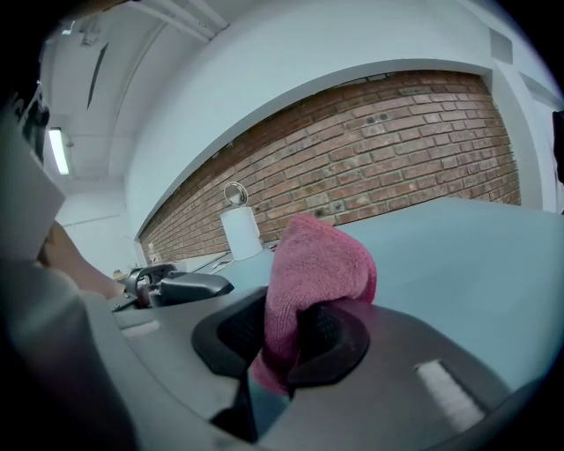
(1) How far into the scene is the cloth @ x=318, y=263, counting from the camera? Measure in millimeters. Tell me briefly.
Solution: The depth of the cloth @ x=318, y=263 is 86 millimeters.
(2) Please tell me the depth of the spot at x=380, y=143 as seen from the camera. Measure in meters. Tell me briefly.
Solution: The camera is separated from the spot at x=380, y=143 by 0.468 meters.
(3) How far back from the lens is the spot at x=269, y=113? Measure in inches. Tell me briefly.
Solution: The distance between the lens and the spot at x=269, y=113 is 22.5 inches.
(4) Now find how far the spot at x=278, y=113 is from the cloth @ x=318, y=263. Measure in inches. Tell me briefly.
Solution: From the cloth @ x=318, y=263 to the spot at x=278, y=113 it is 32.4 inches.
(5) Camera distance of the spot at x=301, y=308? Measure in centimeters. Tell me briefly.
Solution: The depth of the spot at x=301, y=308 is 7.2 centimeters.
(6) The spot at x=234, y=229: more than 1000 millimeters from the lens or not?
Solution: no
